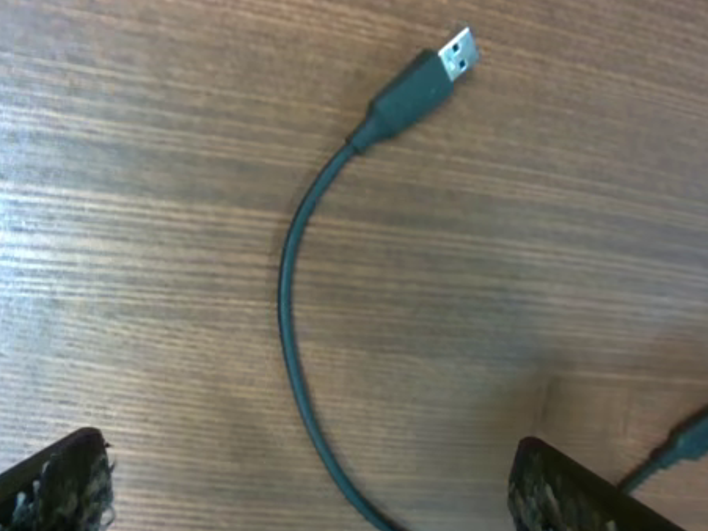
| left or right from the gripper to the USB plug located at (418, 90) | right |
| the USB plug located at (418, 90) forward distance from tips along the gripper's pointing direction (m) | 0.097 |
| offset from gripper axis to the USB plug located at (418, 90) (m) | 0.032 right, then 0.056 up |
